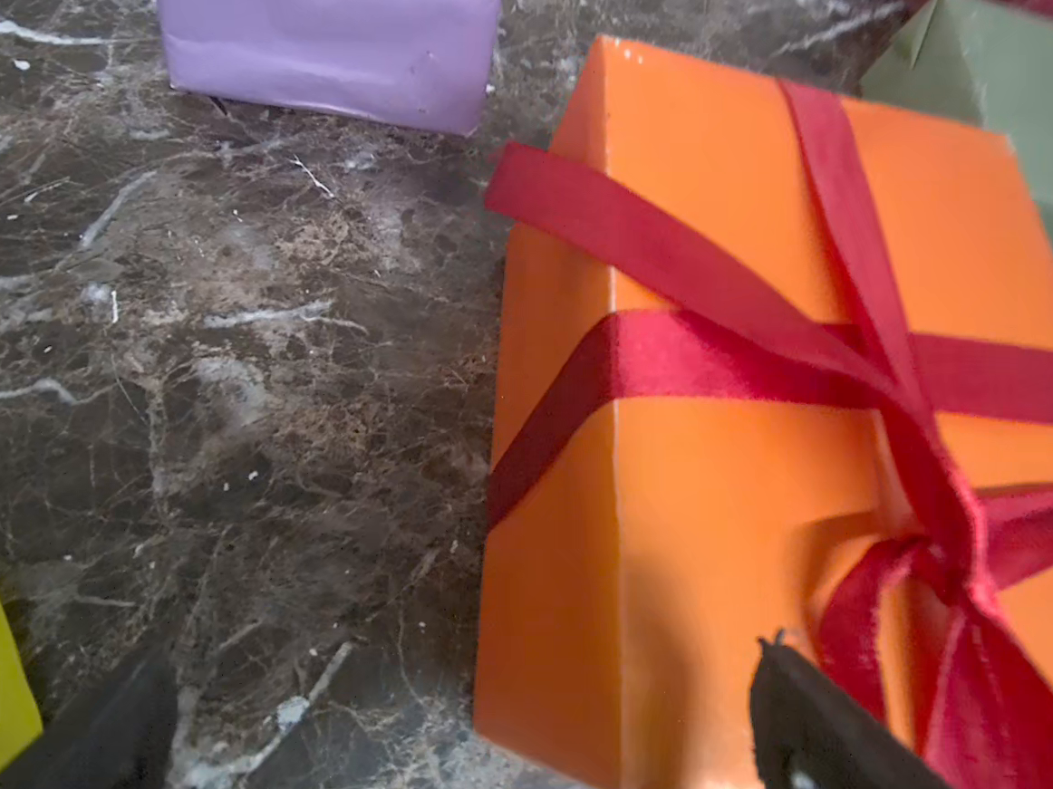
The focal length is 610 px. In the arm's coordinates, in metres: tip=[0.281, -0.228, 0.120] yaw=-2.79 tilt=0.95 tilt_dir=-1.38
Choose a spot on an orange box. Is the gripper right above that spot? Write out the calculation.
Orange box: at (705, 546)
Where the gripper would land: (384, 674)
Gap right in the picture ≈ 0.049 m
Gap up in the picture ≈ 0.021 m
Picture right, in the arm's axes = (cos(yaw), sin(yaw)) = (cos(-2.79), sin(-2.79)) = (-0.939, -0.344)
Picture up, in the arm's axes = (-sin(yaw), cos(yaw)) = (0.344, -0.939)
Move = gap right × picture right + gap up × picture up = 0.049 × (-0.939, -0.344) + 0.021 × (0.344, -0.939) = (-0.039, -0.037) m
New position = tip + move = (0.281, -0.228) + (-0.039, -0.037) = (0.242, -0.265) m
Length of the move = √((-0.039)² + (-0.037)²) = 0.054 m
Lined up (within 0.02 m)? 0.054 ≥ 0.02, so no
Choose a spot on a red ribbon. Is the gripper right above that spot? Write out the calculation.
Red ribbon: at (662, 358)
Where the gripper would land: (384, 674)
Gap right in the picture ≈ 0.047 m
Gap up in the picture ≈ 0.057 m
Picture right, in the arm's axes = (cos(yaw), sin(yaw)) = (cos(-2.79), sin(-2.79)) = (-0.939, -0.344)
Picture up, in the arm's axes = (-sin(yaw), cos(yaw)) = (0.344, -0.939)
Move = gap right × picture right + gap up × picture up = 0.047 × (-0.939, -0.344) + 0.057 × (0.344, -0.939) = (-0.025, -0.070) m
New position = tip + move = (0.281, -0.228) + (-0.025, -0.070) = (0.256, -0.298) m
Length of the move = √((-0.025)² + (-0.070)²) = 0.074 m
Lined up (within 0.02 m)? 0.074 ≥ 0.02, so no
